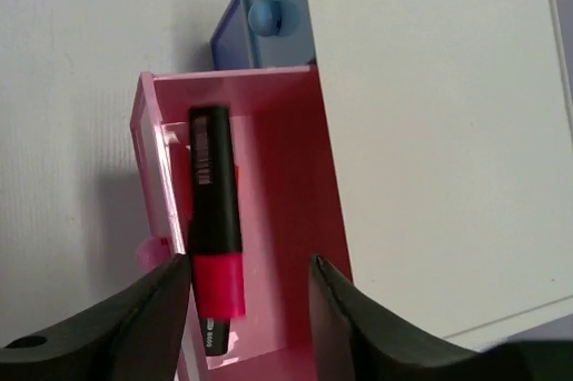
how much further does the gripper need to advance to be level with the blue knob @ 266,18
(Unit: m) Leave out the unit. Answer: 0.14
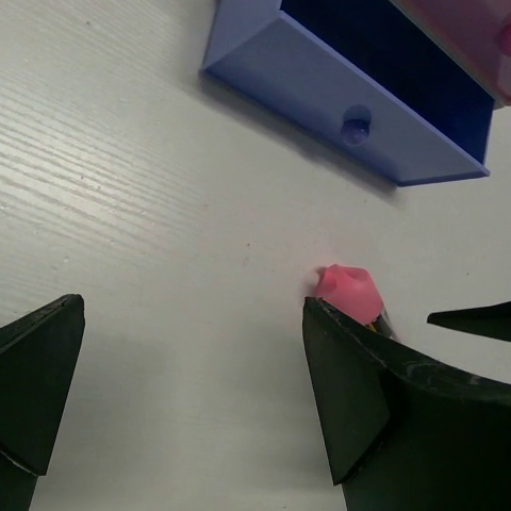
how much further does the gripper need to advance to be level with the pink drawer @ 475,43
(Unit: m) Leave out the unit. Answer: 0.20
